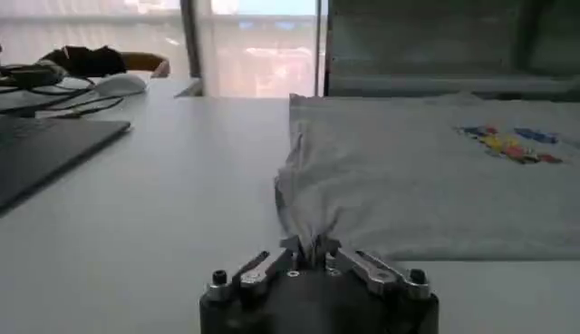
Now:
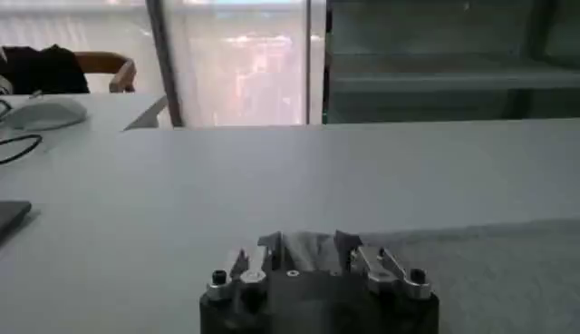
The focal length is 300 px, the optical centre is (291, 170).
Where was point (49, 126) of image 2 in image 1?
[121, 94]
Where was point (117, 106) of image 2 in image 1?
[165, 85]
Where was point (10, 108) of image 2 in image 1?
[93, 83]
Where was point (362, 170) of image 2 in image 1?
[330, 120]
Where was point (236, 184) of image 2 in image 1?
[247, 123]
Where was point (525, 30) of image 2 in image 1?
[513, 44]
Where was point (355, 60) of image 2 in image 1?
[358, 65]
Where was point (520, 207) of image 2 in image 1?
[420, 138]
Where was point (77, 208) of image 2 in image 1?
[152, 129]
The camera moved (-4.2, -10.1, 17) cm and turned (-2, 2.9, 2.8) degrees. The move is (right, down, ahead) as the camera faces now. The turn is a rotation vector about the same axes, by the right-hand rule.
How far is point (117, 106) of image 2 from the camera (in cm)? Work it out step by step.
In image 1: (165, 85)
Lens distortion: small
With the camera's turn undone = (165, 85) rotated by (2, -2.9, -2.8) degrees = (141, 78)
Shift in y = 78 - 106 = -28 px
Pixels from centre = 78 - 170 = -92 px
Depth = (focal length * move down - pixels from centre * move ahead) / shift = (300 * (-10.1) - (-92) * 17) / (-28) = (-3030 - (-1564)) / (-28) = -1466 / (-28) = 52.4 cm
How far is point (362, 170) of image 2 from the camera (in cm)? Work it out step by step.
In image 1: (330, 120)
Lens distortion: small
With the camera's turn undone = (330, 120) rotated by (2, -2.9, -2.8) degrees = (312, 108)
Shift in y = 108 - 170 = -62 px
Pixels from centre = 108 - 170 = -62 px
Depth = (focal length * move down - pixels from centre * move ahead) / shift = (300 * (-10.1) - (-62) * 17) / (-62) = (-3030 - (-1054)) / (-62) = -1976 / (-62) = 31.9 cm
